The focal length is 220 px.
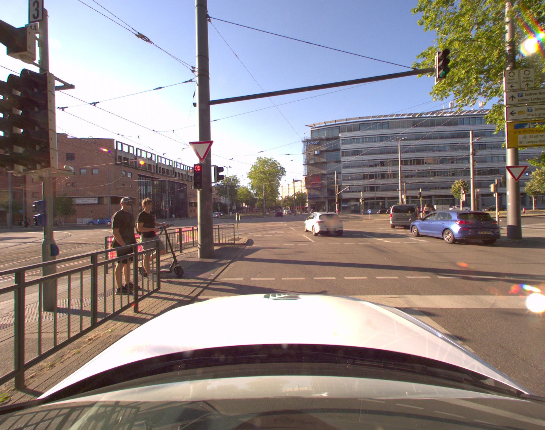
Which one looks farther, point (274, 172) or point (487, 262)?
point (274, 172)

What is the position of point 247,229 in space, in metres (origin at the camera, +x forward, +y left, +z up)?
(20.21, 2.24, -1.25)

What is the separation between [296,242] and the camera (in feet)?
34.8

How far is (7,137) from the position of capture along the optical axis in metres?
3.40

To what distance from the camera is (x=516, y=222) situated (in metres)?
17.9

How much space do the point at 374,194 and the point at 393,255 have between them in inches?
2194

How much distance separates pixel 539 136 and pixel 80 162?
72.6 meters

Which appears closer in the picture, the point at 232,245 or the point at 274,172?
the point at 232,245

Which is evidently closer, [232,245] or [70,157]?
[232,245]

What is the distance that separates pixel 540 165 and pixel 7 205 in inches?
2988

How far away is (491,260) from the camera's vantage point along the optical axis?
6.24 meters

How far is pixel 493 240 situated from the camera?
9019mm

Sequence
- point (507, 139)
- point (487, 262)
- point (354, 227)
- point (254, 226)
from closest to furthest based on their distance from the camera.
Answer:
point (487, 262) → point (507, 139) → point (354, 227) → point (254, 226)

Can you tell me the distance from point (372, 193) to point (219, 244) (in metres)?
56.0

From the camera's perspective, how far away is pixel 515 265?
228 inches

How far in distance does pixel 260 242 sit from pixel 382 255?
568 centimetres

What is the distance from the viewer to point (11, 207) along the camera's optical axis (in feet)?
154

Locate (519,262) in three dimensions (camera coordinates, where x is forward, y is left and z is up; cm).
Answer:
(596, -684, -130)

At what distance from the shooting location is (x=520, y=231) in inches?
481

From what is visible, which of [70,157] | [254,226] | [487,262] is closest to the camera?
[487,262]

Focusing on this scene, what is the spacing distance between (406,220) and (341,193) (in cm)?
4547

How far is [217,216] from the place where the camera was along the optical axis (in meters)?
67.7

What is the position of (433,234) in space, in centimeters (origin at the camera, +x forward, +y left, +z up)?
(1052, -781, -95)
